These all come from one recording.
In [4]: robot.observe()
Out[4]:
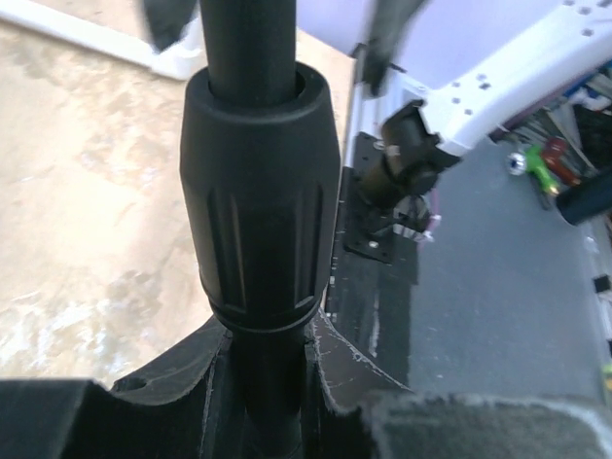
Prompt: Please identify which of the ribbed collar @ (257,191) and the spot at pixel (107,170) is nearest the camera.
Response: the ribbed collar @ (257,191)

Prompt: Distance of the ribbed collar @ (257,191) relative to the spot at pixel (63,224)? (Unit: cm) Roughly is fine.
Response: 39 centimetres

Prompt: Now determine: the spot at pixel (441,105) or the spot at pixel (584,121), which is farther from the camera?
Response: the spot at pixel (584,121)

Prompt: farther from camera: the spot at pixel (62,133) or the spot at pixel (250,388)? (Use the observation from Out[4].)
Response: the spot at pixel (62,133)

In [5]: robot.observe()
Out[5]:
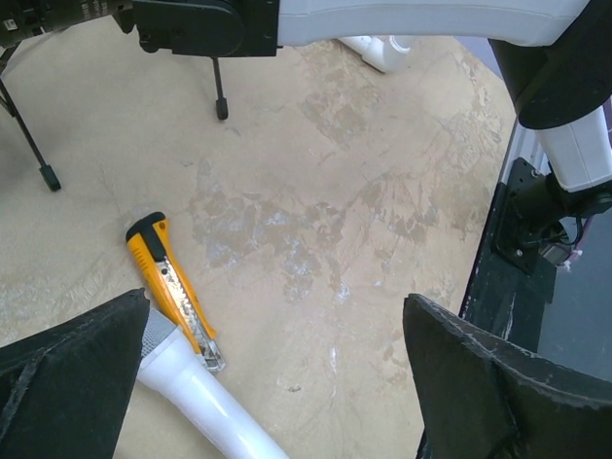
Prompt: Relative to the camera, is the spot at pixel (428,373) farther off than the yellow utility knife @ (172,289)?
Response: no

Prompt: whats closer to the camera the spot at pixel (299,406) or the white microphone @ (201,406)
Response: the white microphone @ (201,406)

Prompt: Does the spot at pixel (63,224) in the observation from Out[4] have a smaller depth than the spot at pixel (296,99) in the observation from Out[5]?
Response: yes

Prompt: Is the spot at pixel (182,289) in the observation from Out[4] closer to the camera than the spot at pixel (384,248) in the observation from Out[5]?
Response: yes

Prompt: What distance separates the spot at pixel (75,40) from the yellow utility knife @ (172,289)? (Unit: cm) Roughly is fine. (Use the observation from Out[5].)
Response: 28 centimetres

